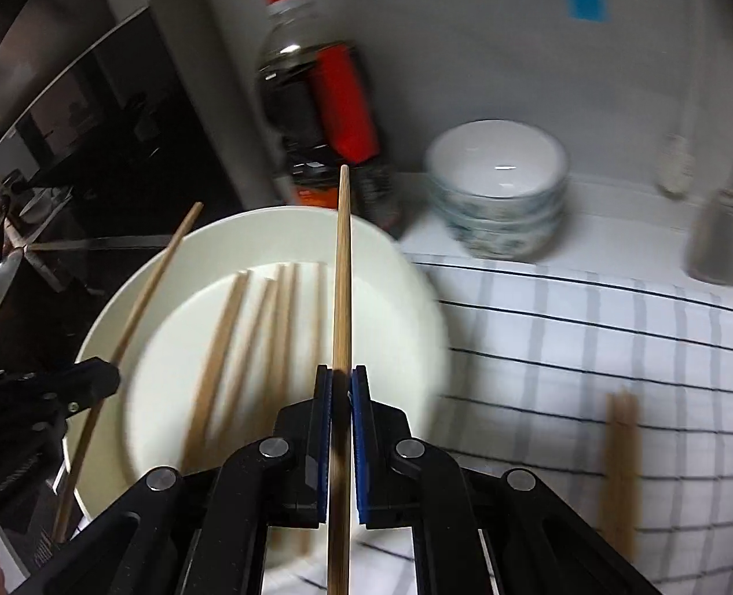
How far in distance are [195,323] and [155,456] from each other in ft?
0.424

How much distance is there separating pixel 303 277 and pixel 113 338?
0.616ft

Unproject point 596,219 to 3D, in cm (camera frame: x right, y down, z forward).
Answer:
(25.6, -8.6, 33.0)

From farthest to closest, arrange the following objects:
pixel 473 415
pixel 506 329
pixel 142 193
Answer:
pixel 142 193 > pixel 506 329 > pixel 473 415

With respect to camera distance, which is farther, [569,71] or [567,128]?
[567,128]

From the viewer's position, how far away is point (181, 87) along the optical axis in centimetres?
25.9

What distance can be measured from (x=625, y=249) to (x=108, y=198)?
0.673 metres

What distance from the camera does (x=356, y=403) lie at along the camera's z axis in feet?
0.326

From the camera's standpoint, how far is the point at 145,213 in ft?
1.389

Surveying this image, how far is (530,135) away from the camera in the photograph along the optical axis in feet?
0.872

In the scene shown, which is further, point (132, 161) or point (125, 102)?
point (132, 161)

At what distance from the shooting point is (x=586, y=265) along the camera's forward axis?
297 millimetres

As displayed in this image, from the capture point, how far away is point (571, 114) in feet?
0.884

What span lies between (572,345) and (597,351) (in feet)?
0.076

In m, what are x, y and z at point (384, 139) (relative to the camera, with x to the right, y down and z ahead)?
(0.017, -0.136, 0.287)

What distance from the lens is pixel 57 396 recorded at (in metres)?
0.115

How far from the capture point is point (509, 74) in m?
0.262

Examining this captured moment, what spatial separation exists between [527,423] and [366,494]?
0.193 m

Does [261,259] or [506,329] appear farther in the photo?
[261,259]

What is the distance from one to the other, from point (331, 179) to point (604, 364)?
0.267 meters

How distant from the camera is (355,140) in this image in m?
0.259

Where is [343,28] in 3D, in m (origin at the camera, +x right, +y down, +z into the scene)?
(-0.017, -0.253, 0.265)

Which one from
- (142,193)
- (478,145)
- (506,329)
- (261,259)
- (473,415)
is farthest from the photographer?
(142,193)
